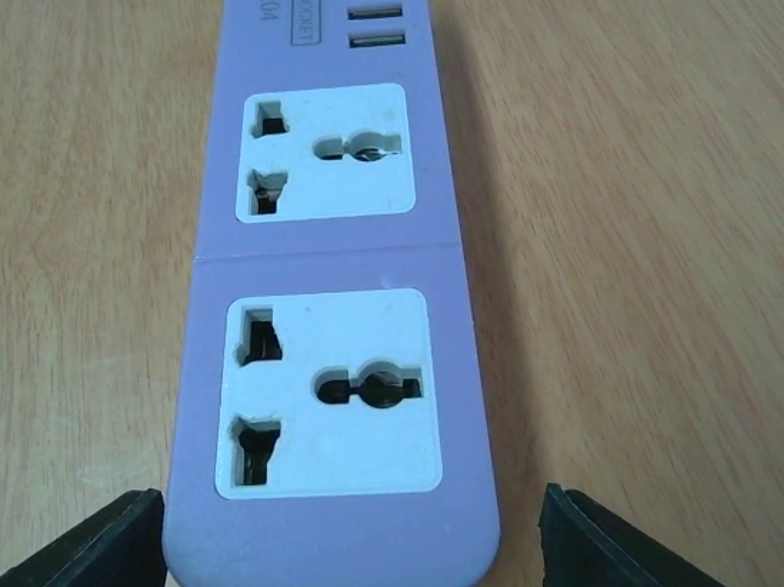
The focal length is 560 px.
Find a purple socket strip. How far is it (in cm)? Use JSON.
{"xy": [303, 37], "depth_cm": 12.7}
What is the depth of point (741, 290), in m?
0.12
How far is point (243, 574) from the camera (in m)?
0.08
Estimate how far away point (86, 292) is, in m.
0.14
